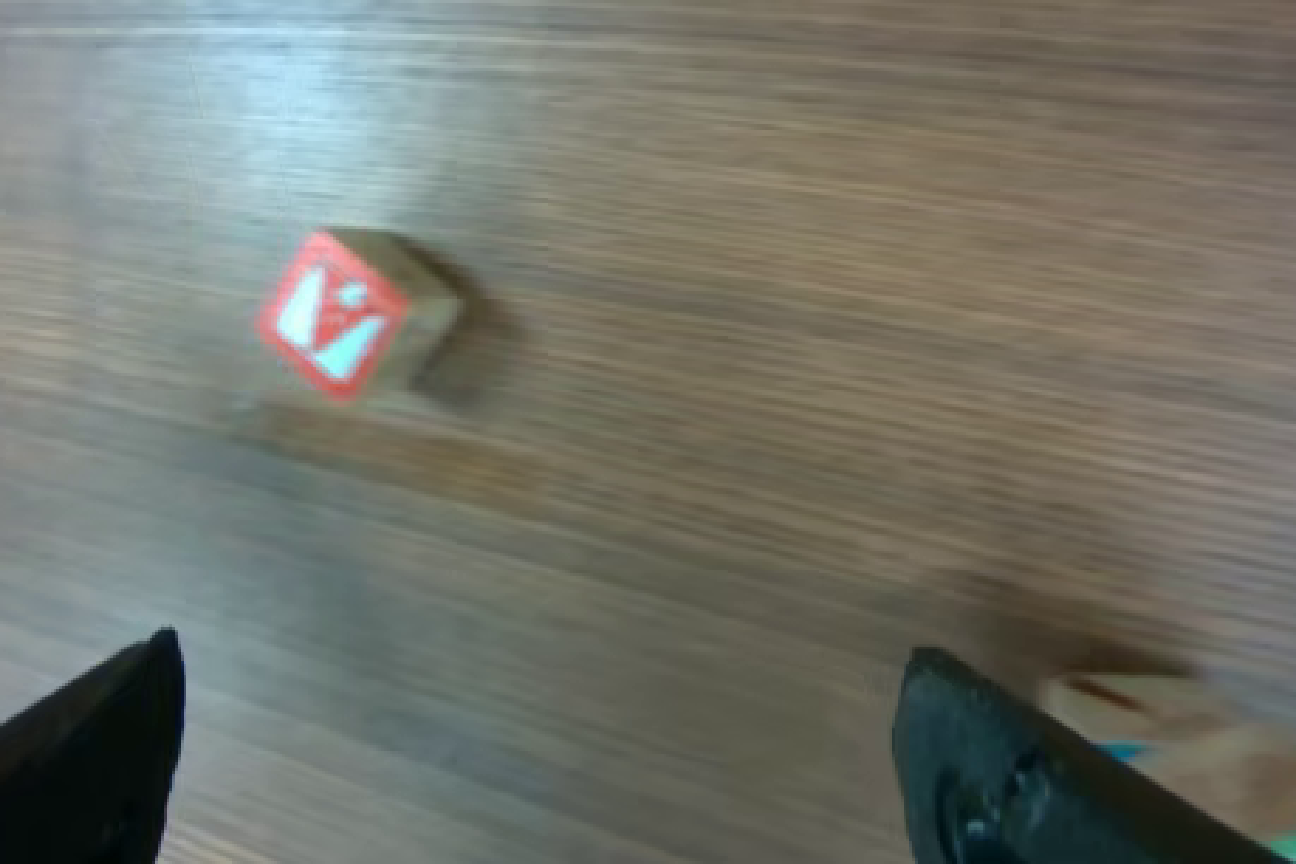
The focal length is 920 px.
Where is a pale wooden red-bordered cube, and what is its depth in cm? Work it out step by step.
Position in the image: (357, 317)
Endpoints: (291, 263), (423, 365)
Size in pixels = √((423 − 291)² + (365 − 263)²) = 167 px
Real size ≈ 4.1 cm
Depth = focal length × real size / size in pixels = 920 × 4.1 / 167 = 22.6 cm
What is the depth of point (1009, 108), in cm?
18.8
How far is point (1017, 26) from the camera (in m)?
0.186
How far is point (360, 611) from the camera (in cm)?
24.9
